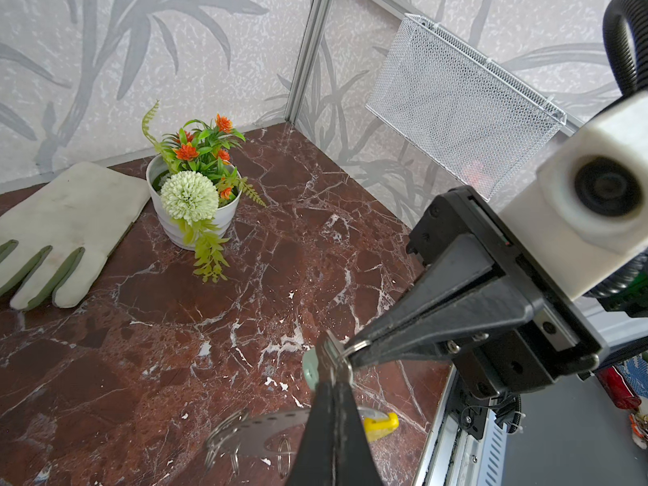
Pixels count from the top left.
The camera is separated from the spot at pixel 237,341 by 42 centimetres.
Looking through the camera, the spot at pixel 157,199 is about 39 centimetres away.
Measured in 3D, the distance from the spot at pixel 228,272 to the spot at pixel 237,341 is 12 centimetres.
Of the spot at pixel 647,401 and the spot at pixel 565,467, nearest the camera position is the spot at pixel 565,467.
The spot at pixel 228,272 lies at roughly 48 centimetres from the camera.
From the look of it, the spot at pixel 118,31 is 45 centimetres from the camera.
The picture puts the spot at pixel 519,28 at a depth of 51 centimetres.
